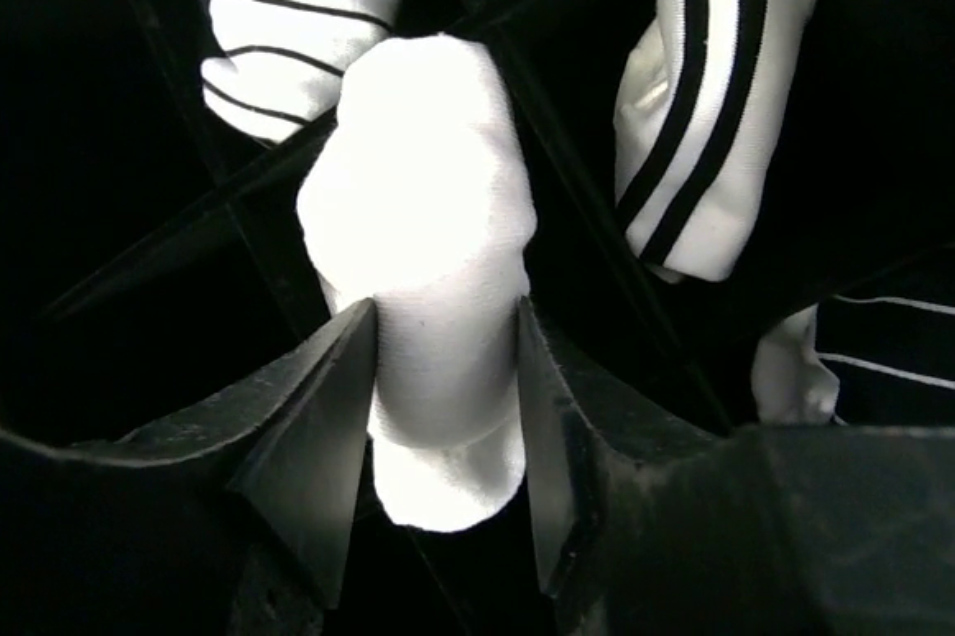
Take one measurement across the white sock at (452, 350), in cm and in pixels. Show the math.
Physical span ≈ 10.9 cm
Endpoints: (375, 49), (494, 514)
Apparent span = √((494 - 375)² + (514 - 49)²) = 480 px
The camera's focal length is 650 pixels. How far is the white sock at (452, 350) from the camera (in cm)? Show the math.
Depth = focal length × physical span / apparent span = 650 × 10.9 / 480 = 14.8 cm
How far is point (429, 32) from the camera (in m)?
0.179
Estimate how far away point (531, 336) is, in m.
0.124
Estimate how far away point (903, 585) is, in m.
0.030
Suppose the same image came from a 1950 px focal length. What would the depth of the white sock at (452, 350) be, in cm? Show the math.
Depth = focal length × physical span / apparent span = 1950 × 10.9 / 480 = 44.3 cm
